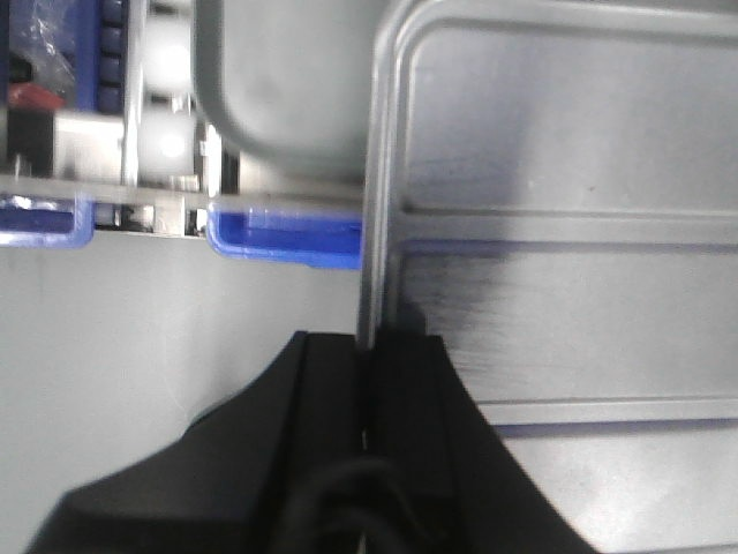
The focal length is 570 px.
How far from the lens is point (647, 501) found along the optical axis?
15.1 cm

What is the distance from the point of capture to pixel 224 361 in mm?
1003

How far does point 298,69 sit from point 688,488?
0.20m

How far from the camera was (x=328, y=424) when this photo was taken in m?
0.09

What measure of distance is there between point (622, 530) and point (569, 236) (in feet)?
0.27

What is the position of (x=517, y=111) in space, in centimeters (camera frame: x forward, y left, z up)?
(12.7, -3.6, 3.1)

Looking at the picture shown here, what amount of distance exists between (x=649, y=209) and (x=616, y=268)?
16 mm

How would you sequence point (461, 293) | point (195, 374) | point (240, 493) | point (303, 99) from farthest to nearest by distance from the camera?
point (195, 374) → point (303, 99) → point (461, 293) → point (240, 493)

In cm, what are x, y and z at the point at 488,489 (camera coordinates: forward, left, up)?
(7.1, -1.6, -2.9)

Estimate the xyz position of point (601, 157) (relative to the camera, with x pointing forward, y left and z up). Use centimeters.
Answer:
(13.2, -5.6, 2.2)

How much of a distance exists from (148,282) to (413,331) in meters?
0.89

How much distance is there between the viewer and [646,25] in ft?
0.42

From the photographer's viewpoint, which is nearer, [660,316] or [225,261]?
[660,316]

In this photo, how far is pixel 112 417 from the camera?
897 mm

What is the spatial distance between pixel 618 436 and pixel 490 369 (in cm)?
4.0

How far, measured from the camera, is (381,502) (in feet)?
0.23

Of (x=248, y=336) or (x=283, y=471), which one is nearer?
(x=283, y=471)

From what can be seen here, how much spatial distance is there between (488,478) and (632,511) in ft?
0.34

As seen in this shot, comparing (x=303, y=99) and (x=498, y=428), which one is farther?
(x=303, y=99)

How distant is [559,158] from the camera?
5.14 inches

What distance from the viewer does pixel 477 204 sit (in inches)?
5.07

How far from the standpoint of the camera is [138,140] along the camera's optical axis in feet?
0.85

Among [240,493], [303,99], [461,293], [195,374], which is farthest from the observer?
[195,374]
